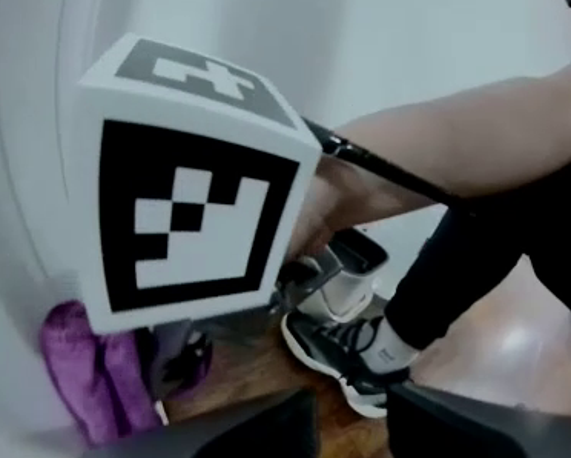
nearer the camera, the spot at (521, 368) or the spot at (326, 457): The spot at (326, 457).
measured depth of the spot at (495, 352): 38.4 cm.
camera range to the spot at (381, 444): 25.5 cm.
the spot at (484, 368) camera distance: 35.2 cm.
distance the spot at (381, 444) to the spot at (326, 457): 10.0 cm.
